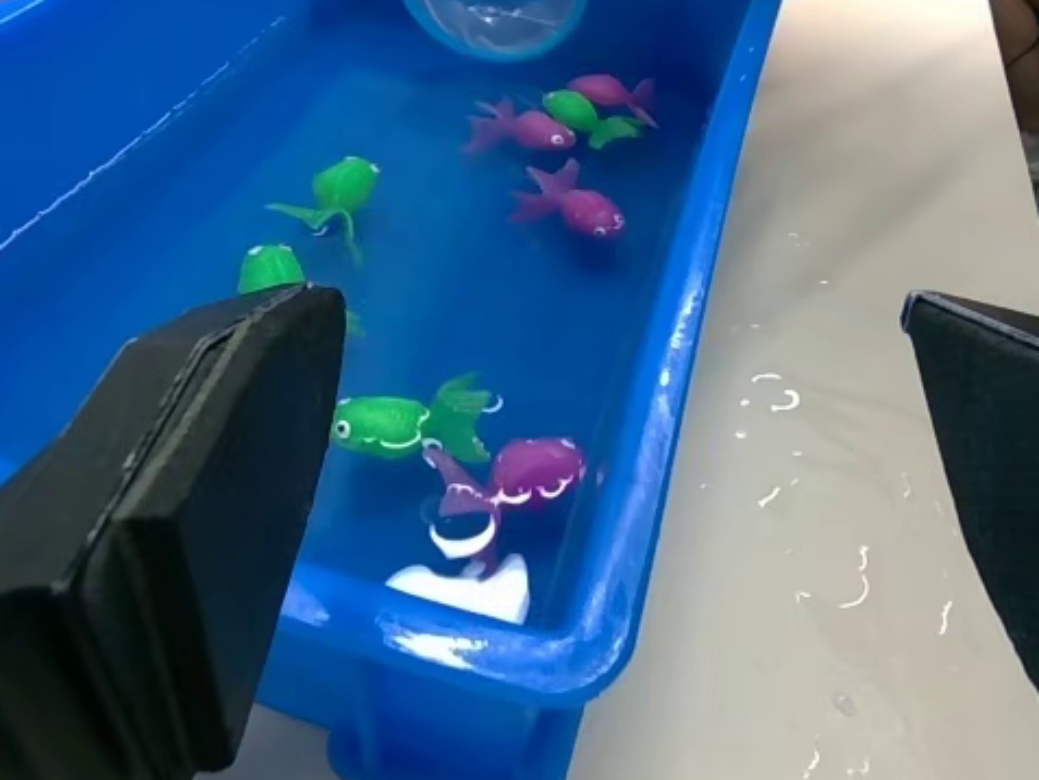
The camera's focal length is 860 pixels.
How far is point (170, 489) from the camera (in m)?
0.057
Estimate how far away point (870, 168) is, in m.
0.381
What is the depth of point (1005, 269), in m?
0.342
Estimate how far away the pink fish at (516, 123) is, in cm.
31.3
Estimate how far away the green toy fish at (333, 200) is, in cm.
27.0
